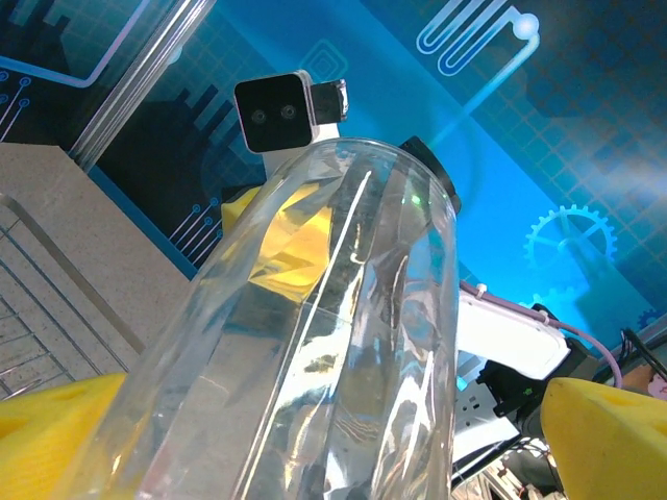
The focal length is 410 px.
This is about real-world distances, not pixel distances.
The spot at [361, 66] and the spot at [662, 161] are 54.0 cm apart.
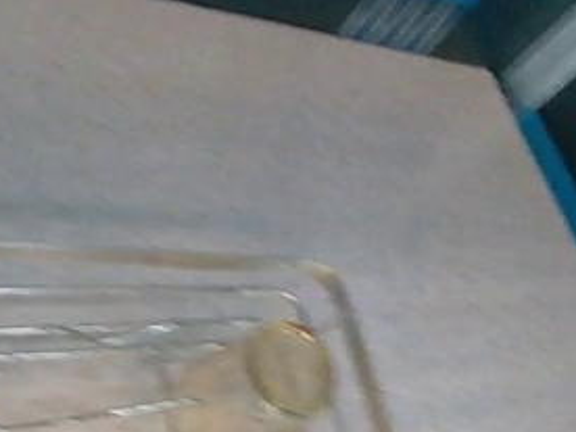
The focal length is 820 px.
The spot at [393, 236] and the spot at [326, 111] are 13.6 cm apart.
